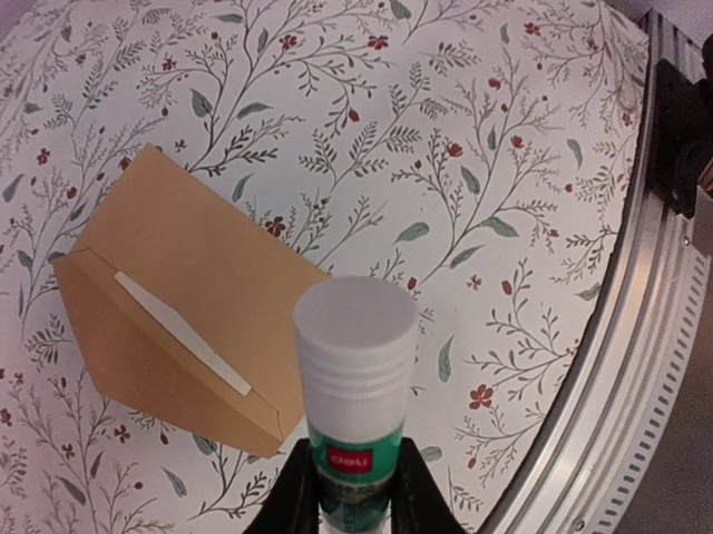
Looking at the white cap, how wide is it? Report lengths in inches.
0.7 inches
